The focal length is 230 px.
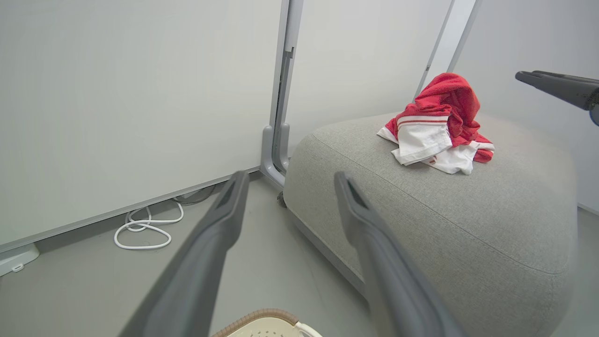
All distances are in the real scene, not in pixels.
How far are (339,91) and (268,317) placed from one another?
2.805 feet

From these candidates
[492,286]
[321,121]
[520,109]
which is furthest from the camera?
[520,109]

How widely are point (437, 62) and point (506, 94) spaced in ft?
1.33

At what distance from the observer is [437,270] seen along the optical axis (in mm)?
347

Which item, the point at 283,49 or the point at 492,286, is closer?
the point at 492,286

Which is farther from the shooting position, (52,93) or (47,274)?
(47,274)

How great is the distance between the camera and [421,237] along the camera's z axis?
14.37 inches

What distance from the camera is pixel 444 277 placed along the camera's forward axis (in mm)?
340

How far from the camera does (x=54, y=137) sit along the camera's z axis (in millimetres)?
444

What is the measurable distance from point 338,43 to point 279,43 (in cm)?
26.7

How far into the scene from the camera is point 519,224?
334 millimetres

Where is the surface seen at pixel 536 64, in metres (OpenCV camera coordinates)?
(1.123, -0.457, 1.024)

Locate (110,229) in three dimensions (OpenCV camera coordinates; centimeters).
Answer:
(-53.1, 19.4, 62.6)

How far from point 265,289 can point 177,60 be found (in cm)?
59.0

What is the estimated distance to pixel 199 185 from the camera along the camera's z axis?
29.03 inches

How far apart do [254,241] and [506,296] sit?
56.2cm

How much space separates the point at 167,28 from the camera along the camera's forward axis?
488 mm

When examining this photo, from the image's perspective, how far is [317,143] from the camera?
55.1 cm

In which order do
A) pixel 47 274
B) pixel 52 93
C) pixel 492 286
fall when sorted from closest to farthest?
pixel 492 286
pixel 52 93
pixel 47 274

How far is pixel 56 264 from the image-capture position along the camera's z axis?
0.52 m

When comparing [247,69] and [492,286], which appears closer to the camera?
[492,286]

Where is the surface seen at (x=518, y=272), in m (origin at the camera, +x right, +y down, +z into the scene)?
(0.293, 0.150, 0.291)

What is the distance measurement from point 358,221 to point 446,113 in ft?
1.37
